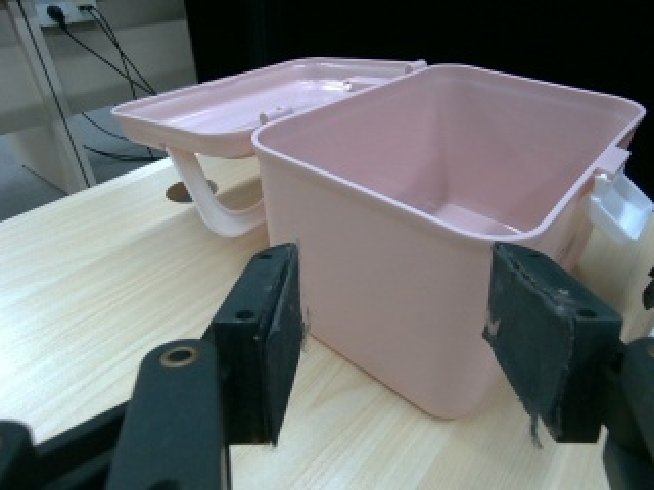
Input: What distance is there between the white latch @ [620, 205] and the pink box @ [438, 235]? Roughly is fine. Tell me briefly.
Output: Close to 113 mm.
Input: Tell me how far into the scene the pink box @ [438, 235] sits, measured from the camera. Roughly is fine. Tell me briefly.
Output: 169 mm or so.
Input: Depth order question: does the spot at pixel [381, 341] come after the spot at pixel [111, 58] going away from the camera? Write 1 for yes and 0 for no.
Output: 0
Input: From this vantage point, how far off is the white latch @ [620, 205]? Roughly is fine. Tell me briefly.
Output: Maybe 210 mm.
Input: Give me the depth of the spot at pixel [317, 254]. Roughly is fine. Tell me briefly.
Output: It's 235 mm away.
